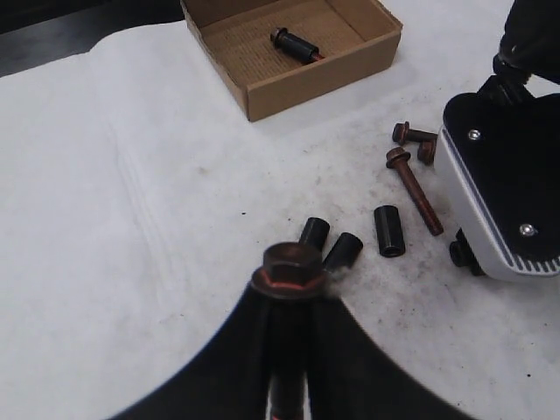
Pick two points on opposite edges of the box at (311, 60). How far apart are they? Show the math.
Physical span ≈ 16.9 cm
Opposite edges: (210, 60), (393, 60)
Apparent span = 393 - 210 = 183 px
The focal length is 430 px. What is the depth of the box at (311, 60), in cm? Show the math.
Depth = focal length * physical span / apparent span = 430 * 16.9 / 183 = 39.7 cm
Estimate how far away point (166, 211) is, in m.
0.331
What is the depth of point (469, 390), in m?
0.259
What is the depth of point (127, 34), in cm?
44.6
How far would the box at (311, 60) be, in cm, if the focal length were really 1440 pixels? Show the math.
Depth = focal length * physical span / apparent span = 1440 * 16.9 / 183 = 133.0 cm
